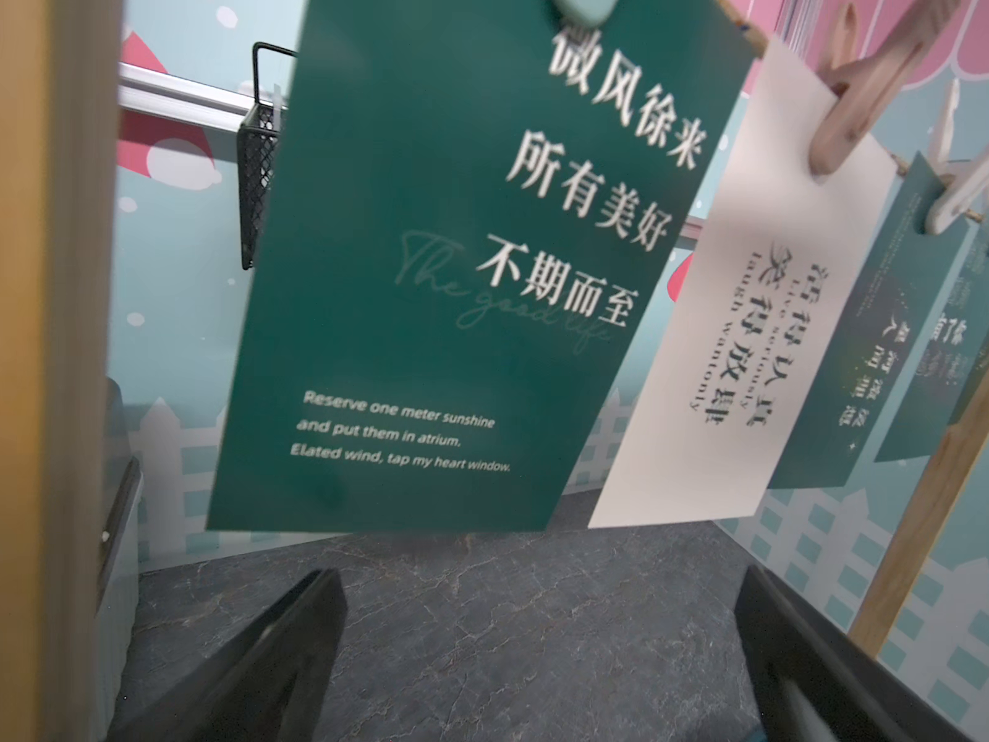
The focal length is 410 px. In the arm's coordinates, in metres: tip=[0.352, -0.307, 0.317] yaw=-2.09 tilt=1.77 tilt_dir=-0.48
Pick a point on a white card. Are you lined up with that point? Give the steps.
White card: at (739, 321)
Where the gripper would land, going straight down: below the picture
Error right in the picture ≈ 0.068 m
Error up in the picture ≈ 0.082 m
Picture right, in the arm's axes = (cos(yaw), sin(yaw)) = (cos(-2.09), sin(-2.09)) = (-0.496, -0.868)
Picture up, in the arm's axes = (-sin(yaw), cos(yaw)) = (0.868, -0.496)
Move = error right · picture right + error up · picture up = 0.068 · (-0.496, -0.868) + 0.082 · (0.868, -0.496) = (0.037, -0.100) m
Target = tip + move = (0.352, -0.307) + (0.037, -0.100) = (0.389, -0.407) m
Length of the move = √(0.037² + (-0.100)²) = 0.107 m
Lined up (within 0.02 m)? 0.107 ≥ 0.02, so no
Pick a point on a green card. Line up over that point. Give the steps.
Green card: at (451, 257)
Where the gripper would land, going straight down: below the picture
Error right in the picture ≈ -0.034 m
Error up in the picture ≈ 0.024 m
Picture right, in the arm's axes = (cos(yaw), sin(yaw)) = (cos(-2.09), sin(-2.09)) = (-0.496, -0.868)
Picture up, in the arm's axes = (-sin(yaw), cos(yaw)) = (0.868, -0.496)
Move = error right · picture right + error up · picture up = -0.034 · (-0.496, -0.868) + 0.024 · (0.868, -0.496) = (0.038, 0.018) m
Target = tip + move = (0.352, -0.307) + (0.038, 0.018) = (0.390, -0.289) m
Length of the move = √(0.038² + 0.018²) = 0.042 m
Lined up before the move (within 0.02 m)? 0.042 ≥ 0.02, so no
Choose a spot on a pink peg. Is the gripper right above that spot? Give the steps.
Pink peg: at (856, 89)
Where the gripper would land, going straight down: below the picture
Error right in the picture ≈ 0.075 m
Error up in the picture ≈ 0.067 m
Picture right, in the arm's axes = (cos(yaw), sin(yaw)) = (cos(-2.09), sin(-2.09)) = (-0.496, -0.868)
Picture up, in the arm's axes = (-sin(yaw), cos(yaw)) = (0.868, -0.496)
Move = error right · picture right + error up · picture up = 0.075 · (-0.496, -0.868) + 0.067 · (0.868, -0.496) = (0.021, -0.098) m
Target = tip + move = (0.352, -0.307) + (0.021, -0.098) = (0.373, -0.405) m
Length of the move = √(0.021² + (-0.098)²) = 0.100 m
Lined up (within 0.02 m)? 0.100 ≥ 0.02, so no
